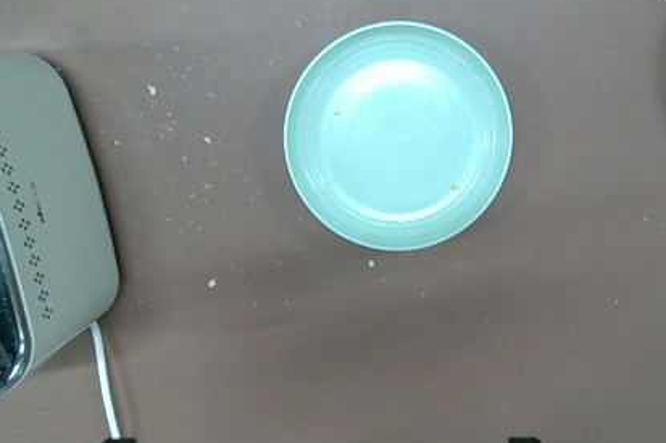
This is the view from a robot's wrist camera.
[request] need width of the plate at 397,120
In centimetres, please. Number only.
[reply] 19.8
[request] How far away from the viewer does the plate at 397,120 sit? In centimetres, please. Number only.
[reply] 55.7
